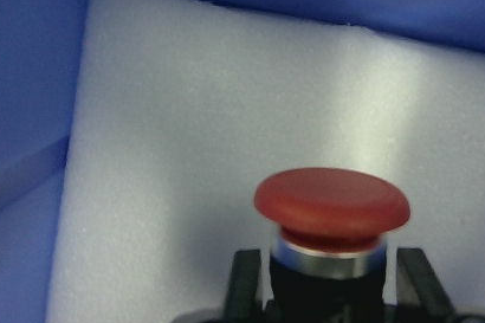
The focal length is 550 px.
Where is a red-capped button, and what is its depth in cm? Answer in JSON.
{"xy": [330, 210], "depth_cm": 13.9}
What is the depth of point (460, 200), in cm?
18.0
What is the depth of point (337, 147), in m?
0.179
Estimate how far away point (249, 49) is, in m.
0.175
